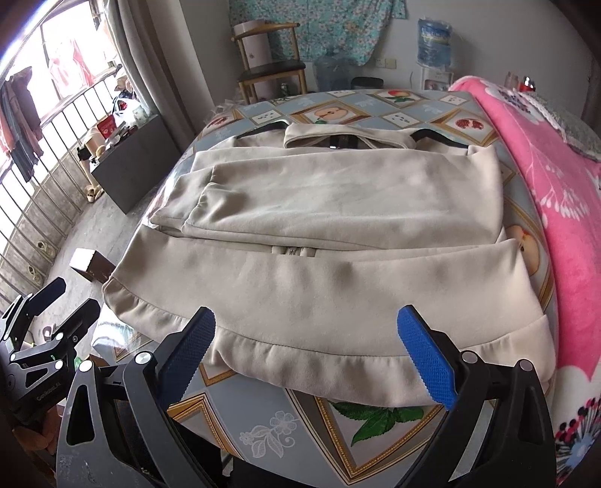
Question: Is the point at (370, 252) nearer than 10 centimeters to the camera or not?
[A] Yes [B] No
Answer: B

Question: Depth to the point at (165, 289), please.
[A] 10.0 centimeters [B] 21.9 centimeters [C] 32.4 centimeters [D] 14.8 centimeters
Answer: B

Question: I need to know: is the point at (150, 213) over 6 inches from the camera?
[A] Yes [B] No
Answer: A

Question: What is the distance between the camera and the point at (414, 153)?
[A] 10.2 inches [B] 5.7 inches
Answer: A

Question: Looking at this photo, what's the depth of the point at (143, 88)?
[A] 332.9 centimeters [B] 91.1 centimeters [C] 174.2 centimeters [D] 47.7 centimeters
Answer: B

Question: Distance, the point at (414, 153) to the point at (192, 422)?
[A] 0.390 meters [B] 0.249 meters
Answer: A

